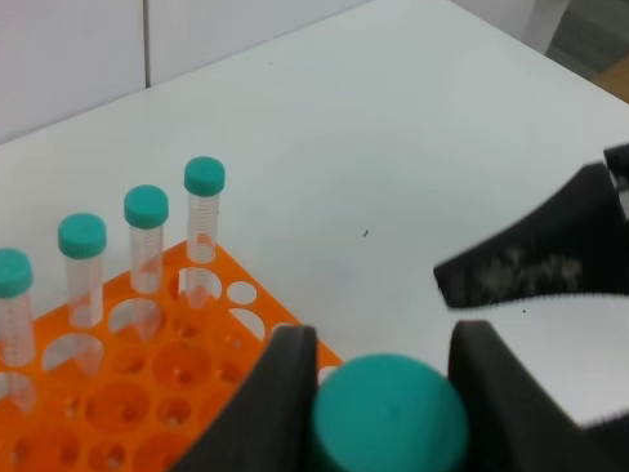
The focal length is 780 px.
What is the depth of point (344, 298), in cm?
46.9
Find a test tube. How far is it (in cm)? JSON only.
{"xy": [81, 232], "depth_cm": 34.0}
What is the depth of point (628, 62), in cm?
213.6
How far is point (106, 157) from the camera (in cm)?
51.8
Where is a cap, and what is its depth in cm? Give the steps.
Pixel: (388, 426)
Opposite edges: (312, 424), (467, 424)
Apparent size = 467 − 312 = 155 px
Actual size ≈ 2.1 cm
Distance = focal length × actual size / apparent size = 780 × 2.1 / 155 = 10.6 cm
